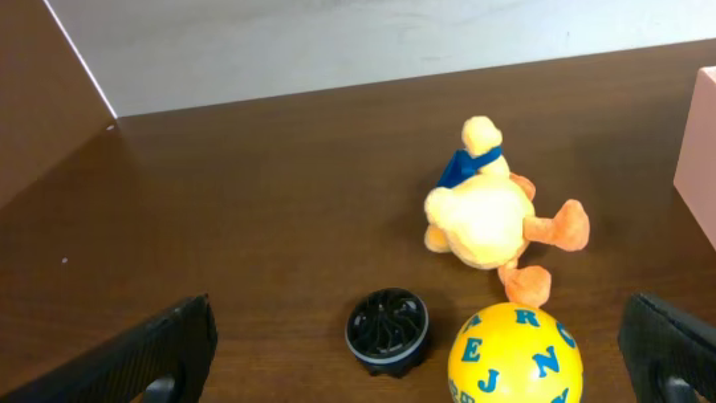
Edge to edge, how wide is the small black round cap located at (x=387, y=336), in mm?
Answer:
50 mm
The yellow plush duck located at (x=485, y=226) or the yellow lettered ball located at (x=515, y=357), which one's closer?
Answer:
the yellow lettered ball
